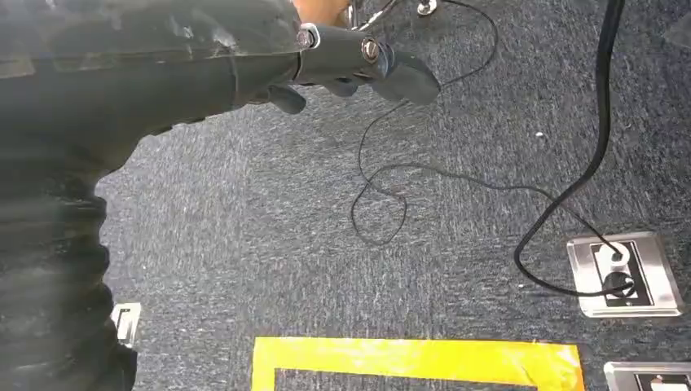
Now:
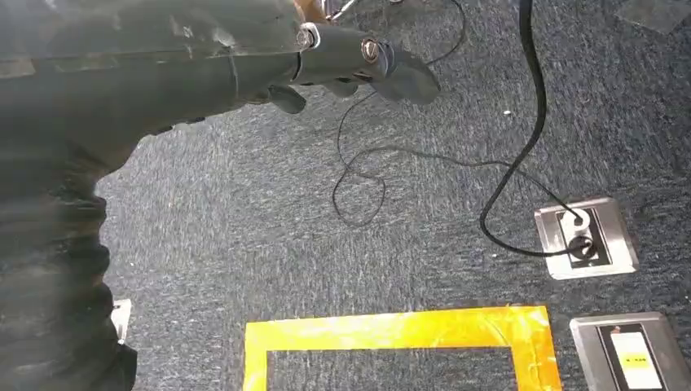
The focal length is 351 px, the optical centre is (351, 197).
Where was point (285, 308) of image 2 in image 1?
[296, 324]
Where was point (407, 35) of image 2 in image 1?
[436, 49]
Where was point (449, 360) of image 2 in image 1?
out of view
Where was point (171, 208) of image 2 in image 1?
[186, 213]
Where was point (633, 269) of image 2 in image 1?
[678, 312]
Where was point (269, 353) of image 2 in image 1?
[277, 370]
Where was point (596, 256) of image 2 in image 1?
[635, 295]
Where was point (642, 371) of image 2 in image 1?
out of view
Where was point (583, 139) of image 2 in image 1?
[622, 167]
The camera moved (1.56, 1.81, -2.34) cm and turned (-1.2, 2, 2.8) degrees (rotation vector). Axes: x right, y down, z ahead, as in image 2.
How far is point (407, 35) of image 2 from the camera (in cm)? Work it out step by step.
In image 1: (436, 49)
Lens distortion: small
Corrected for the turn = (436, 49) rotated by (1.2, -2, -2.8) degrees = (416, 38)
Shift in x = 416 - 407 = 9 px, too small to triangulate
Depth by eye ≈ 80.2 cm
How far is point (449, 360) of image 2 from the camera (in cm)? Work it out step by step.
In image 1: out of view, so can't triangulate
Depth by eye ≈ 56.6 cm
